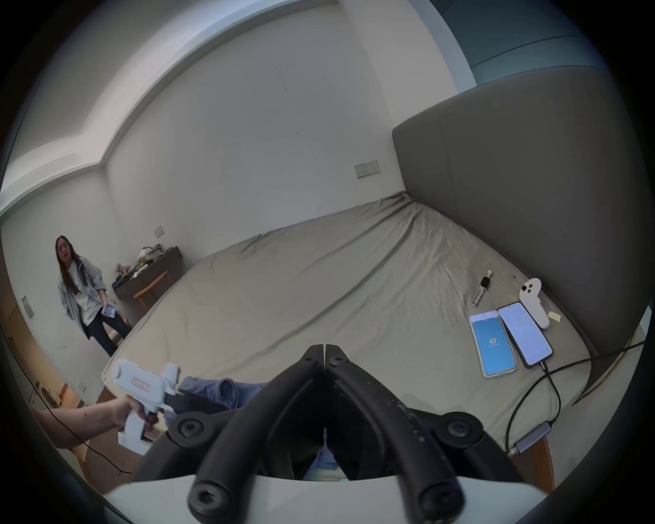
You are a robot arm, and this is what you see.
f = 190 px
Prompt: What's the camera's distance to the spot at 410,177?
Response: Close to 108.6 cm.

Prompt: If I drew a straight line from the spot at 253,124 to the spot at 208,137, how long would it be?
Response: About 42.3 cm, straight-line.

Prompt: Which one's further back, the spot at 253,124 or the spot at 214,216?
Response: The spot at 214,216 is deeper.

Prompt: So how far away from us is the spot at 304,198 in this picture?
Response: About 142.7 cm.

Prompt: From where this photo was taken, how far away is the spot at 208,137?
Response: It's 118.1 cm away.

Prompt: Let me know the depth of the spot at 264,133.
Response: That's 119.2 cm.

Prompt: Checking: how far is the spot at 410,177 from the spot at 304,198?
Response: Roughly 78.4 cm.

